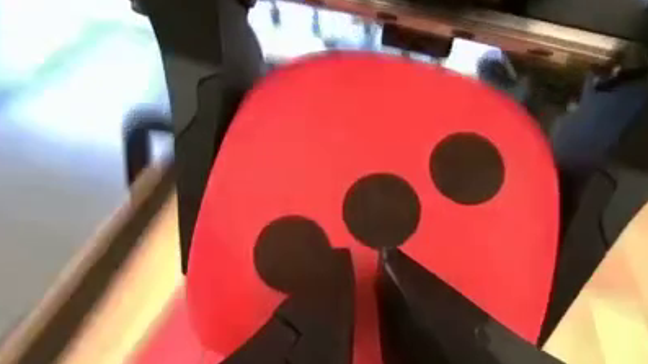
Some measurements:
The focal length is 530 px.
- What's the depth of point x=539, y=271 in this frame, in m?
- About 0.106 m from the camera.
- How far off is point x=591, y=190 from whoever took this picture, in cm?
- Around 11.3 cm.
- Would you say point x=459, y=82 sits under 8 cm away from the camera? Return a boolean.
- False
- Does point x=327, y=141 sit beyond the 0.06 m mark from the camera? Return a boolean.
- True
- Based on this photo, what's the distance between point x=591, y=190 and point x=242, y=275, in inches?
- Around 3.0 in, point to point.
